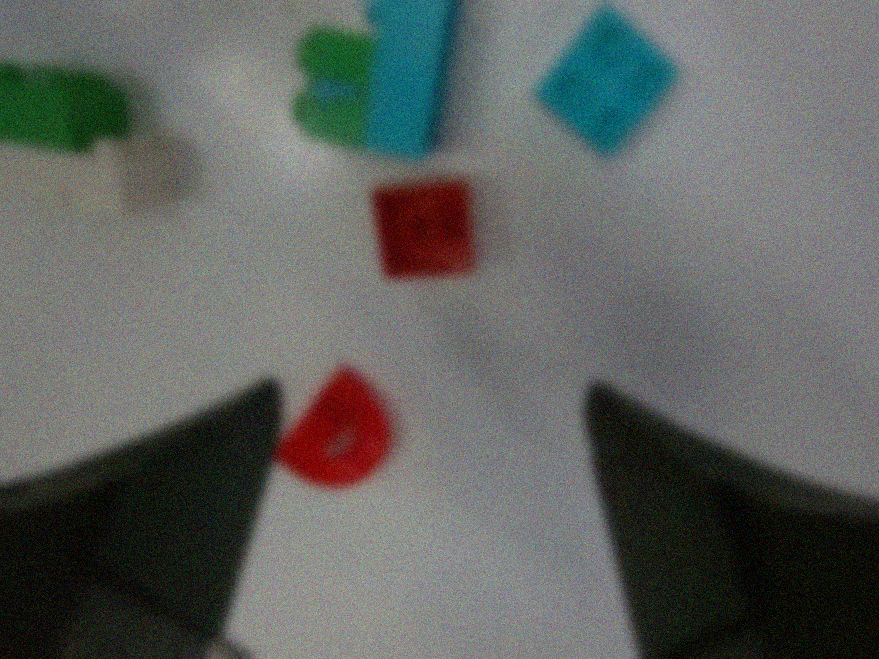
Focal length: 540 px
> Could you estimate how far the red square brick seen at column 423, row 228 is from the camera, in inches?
7.3in
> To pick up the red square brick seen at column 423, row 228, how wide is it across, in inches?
1.2in
